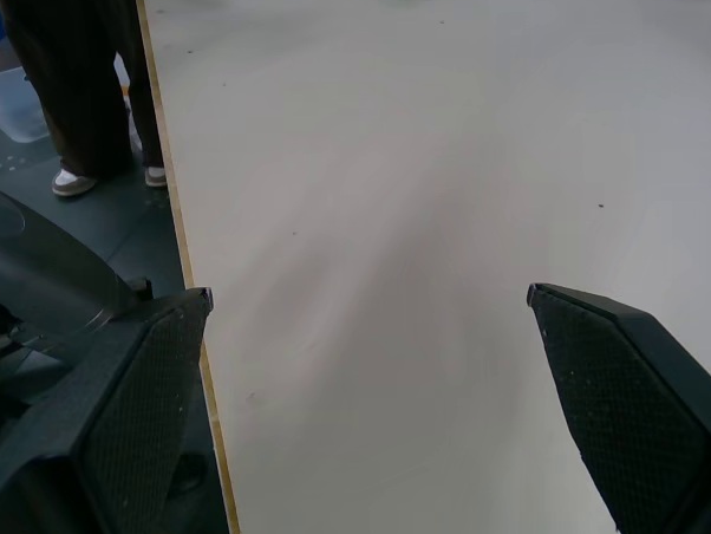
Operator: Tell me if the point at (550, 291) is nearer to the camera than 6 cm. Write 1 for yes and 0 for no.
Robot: 0
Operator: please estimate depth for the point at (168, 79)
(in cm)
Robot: 31.4 cm
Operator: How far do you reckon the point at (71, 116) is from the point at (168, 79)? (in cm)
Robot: 93.1 cm
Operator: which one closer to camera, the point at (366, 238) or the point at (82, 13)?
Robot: the point at (366, 238)
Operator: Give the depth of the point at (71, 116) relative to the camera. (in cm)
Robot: 105.3 cm
